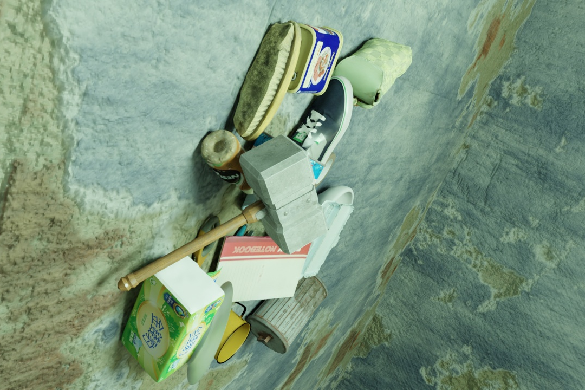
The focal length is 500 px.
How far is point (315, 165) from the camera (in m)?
0.846
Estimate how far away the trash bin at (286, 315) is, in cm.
129.9
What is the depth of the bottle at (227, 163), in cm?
81.1
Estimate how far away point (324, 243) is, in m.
1.133
